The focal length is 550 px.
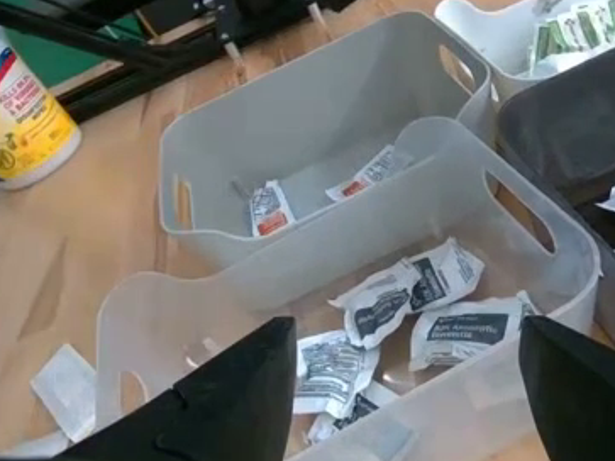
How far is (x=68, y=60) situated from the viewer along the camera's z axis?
77.9cm

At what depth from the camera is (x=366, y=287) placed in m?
0.307

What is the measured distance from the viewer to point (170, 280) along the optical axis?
0.287 m

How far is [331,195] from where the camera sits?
0.387 metres

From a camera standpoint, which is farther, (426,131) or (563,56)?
(563,56)

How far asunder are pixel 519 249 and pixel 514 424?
8.5 centimetres

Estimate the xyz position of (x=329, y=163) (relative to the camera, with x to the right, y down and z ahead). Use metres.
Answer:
(0.018, -0.050, 0.419)

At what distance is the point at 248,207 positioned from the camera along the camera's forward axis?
1.377 ft

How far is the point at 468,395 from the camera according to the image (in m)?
0.180

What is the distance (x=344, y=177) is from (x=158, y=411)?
33.9 cm

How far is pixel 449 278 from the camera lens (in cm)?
28.4

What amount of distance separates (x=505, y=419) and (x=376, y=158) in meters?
0.229

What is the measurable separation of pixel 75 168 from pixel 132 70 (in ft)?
0.523

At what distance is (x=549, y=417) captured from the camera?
88 millimetres

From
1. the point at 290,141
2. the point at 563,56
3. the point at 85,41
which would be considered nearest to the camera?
the point at 563,56

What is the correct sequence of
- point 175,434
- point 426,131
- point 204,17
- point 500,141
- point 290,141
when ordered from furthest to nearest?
point 204,17, point 290,141, point 426,131, point 500,141, point 175,434

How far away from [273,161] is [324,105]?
56 millimetres

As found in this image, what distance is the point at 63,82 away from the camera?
0.790m

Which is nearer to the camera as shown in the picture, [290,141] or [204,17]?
[290,141]

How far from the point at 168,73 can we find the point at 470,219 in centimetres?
50.0

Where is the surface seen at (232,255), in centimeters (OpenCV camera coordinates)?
(-3.7, 1.3, 29.0)

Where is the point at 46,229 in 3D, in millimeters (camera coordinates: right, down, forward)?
(-241, 0, 538)

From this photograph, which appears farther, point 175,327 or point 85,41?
point 85,41
